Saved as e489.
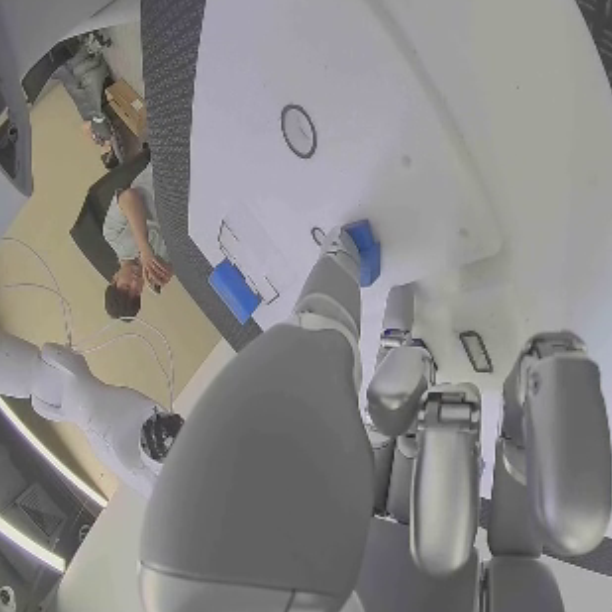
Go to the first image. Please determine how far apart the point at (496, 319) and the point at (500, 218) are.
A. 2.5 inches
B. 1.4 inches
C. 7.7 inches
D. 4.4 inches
B.

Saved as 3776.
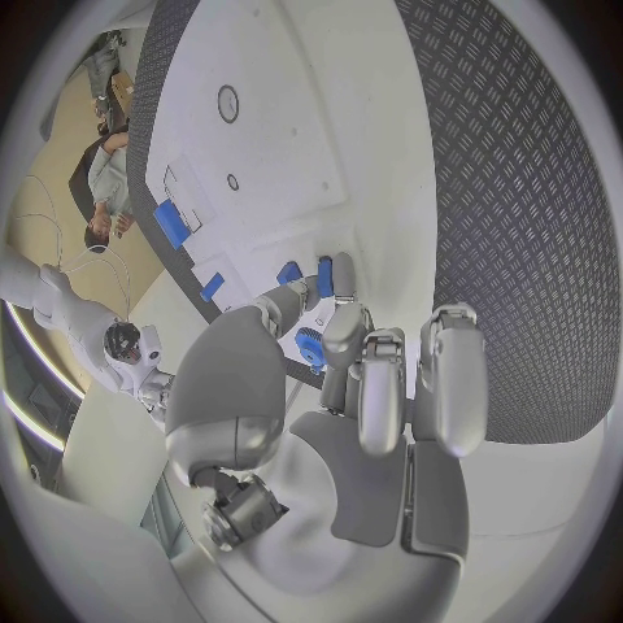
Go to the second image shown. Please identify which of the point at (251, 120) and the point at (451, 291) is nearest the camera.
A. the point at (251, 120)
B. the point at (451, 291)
A.

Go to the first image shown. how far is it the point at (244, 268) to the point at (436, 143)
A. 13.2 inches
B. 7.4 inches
B.

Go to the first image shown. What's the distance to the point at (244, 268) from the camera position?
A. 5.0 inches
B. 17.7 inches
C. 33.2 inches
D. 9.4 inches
D.

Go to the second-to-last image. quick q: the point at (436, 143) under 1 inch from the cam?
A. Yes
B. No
B.

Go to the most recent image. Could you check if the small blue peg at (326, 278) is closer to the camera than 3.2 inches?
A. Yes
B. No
B.

